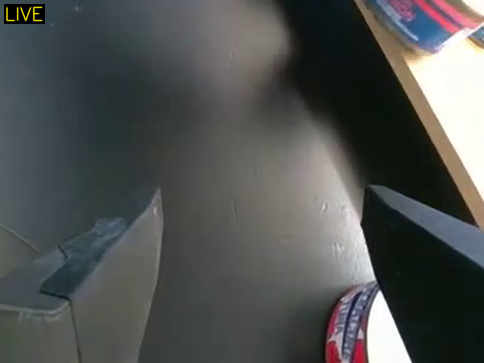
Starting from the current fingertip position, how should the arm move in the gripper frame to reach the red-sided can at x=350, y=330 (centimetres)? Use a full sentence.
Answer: To touch the red-sided can at x=350, y=330, the robot must shift its gripper 4.8 cm to the right, 11.0 cm down and 7.2 cm forward.
